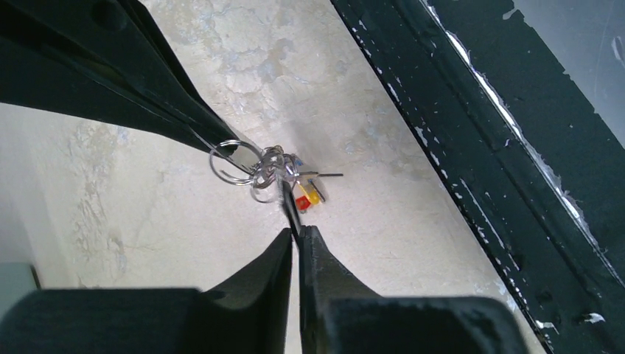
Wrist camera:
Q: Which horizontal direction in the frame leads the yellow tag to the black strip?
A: Right
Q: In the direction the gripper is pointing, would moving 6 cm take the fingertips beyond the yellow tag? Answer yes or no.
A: No
